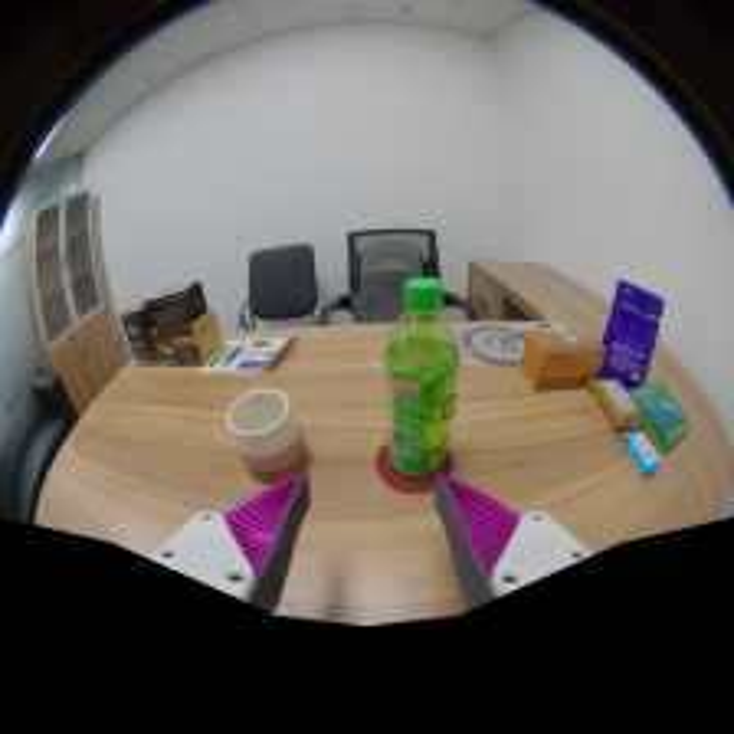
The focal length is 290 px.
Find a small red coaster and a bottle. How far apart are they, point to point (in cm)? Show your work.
Small red coaster: at (401, 483), depth ≈ 28.7 cm
Bottle: at (417, 385), depth ≈ 22.8 cm
Gap across the image ≈ 11.0 cm
Depth gap = 28.7 - 22.8 = 5.9 cm
Straight-line distance = √(gap across the image² + depth gap²) = √(11.0² + 5.9²) = 12.5 cm
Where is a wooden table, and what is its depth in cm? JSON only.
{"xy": [345, 525], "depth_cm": 24.8}
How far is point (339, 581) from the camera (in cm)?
19.5
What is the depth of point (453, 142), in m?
1.198
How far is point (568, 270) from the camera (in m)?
1.041
